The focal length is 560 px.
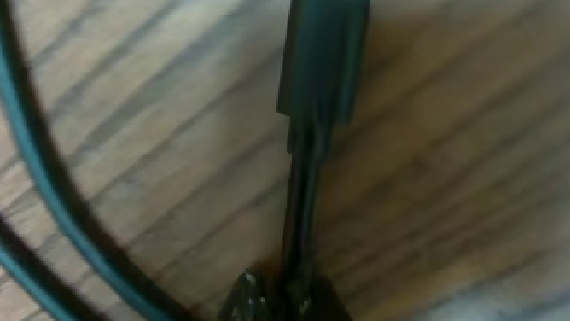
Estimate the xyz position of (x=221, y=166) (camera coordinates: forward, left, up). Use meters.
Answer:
(0.100, 0.011, -0.001)

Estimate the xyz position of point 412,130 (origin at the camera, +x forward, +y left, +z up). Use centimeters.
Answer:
(9.3, -2.2, 0.5)

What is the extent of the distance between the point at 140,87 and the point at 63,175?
0.023 m

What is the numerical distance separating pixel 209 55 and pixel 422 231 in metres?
0.048

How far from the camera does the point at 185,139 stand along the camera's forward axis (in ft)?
0.329

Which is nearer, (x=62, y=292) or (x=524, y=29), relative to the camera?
(x=524, y=29)

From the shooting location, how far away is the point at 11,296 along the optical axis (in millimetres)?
116

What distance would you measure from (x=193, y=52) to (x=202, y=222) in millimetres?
31

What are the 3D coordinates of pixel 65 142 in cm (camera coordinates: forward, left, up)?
(10.5, 4.1, 0.4)

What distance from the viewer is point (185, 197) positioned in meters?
0.103

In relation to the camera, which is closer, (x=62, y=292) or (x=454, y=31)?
(x=454, y=31)

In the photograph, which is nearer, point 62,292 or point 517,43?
point 517,43

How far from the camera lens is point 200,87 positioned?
0.320 feet

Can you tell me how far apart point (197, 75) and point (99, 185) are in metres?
0.029

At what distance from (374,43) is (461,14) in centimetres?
1.5

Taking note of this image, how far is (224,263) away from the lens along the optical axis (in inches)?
4.15

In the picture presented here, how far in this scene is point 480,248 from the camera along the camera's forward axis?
0.096 metres

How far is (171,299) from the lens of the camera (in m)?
0.109

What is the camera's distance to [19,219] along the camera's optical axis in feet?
0.364

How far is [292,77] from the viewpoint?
0.086 m

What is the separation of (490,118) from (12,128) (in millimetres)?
85
